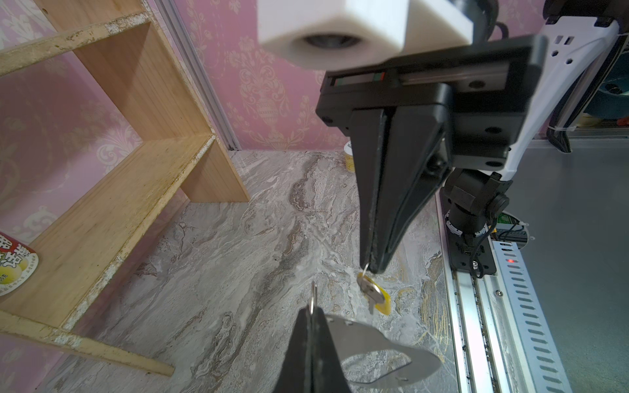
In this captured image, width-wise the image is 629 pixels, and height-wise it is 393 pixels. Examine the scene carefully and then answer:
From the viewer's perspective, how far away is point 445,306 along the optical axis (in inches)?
14.86

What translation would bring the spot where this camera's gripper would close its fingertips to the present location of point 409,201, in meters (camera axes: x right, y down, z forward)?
(0.059, -0.046, 0.038)

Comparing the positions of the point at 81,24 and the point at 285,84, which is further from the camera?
the point at 285,84

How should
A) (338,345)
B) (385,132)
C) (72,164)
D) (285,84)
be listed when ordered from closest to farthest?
(385,132) < (338,345) < (72,164) < (285,84)

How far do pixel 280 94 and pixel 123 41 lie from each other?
0.411m

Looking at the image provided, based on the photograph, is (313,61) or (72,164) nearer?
(313,61)

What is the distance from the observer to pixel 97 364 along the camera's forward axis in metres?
0.423

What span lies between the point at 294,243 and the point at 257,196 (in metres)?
0.208

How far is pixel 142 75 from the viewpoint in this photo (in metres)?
0.428

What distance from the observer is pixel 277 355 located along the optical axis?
377mm

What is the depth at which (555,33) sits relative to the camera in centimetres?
27.9

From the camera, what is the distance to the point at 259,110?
78.7 cm

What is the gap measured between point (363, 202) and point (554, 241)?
522 mm

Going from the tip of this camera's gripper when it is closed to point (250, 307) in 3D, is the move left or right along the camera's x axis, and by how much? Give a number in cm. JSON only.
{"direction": "left", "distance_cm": 12.1}

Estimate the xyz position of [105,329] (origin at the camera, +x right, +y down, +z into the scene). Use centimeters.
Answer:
(-43.5, 27.2, 46.6)

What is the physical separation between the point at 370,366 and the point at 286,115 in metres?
0.688

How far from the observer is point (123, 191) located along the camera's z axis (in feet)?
1.337

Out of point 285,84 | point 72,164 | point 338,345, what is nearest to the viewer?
point 338,345

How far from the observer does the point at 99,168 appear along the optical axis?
508mm

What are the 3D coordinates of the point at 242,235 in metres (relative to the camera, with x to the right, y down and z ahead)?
(-0.178, 0.104, 0.567)

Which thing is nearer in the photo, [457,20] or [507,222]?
[457,20]

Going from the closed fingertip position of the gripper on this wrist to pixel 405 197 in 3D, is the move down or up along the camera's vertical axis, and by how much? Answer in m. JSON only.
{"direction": "up", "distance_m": 0.049}

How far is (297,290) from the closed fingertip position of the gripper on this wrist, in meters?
0.377

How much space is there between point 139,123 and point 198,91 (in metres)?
0.296

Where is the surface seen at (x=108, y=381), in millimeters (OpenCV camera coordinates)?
(-369, 321, 401)

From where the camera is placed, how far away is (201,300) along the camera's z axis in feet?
1.540

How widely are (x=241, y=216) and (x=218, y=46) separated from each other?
19.26 inches
